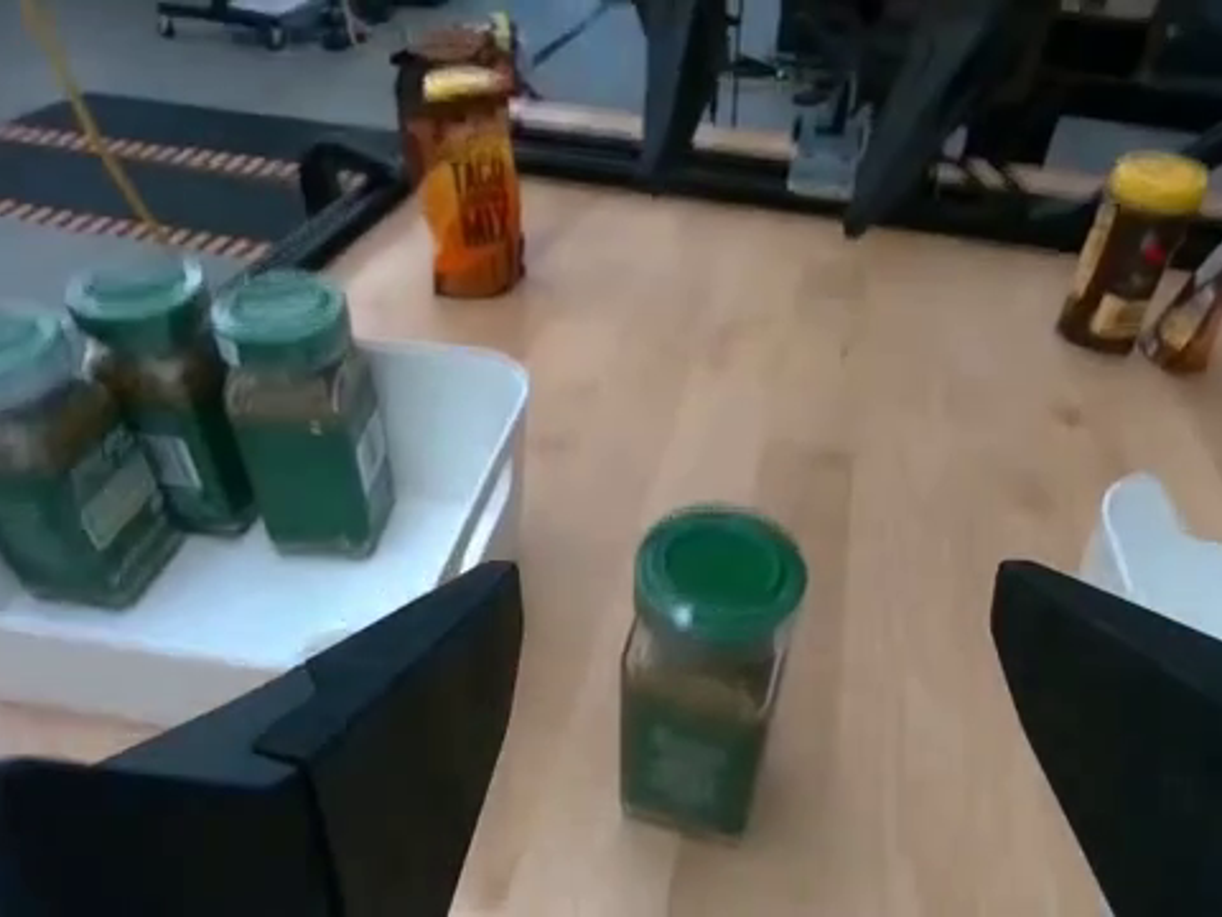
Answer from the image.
Q1. The jar width?
A. 4 cm
B. 2 cm
A1. A. 4 cm

Q2. What's the camera's distance to the jar?
A. 21 cm
B. 44 cm
C. 10 cm
A2. A. 21 cm

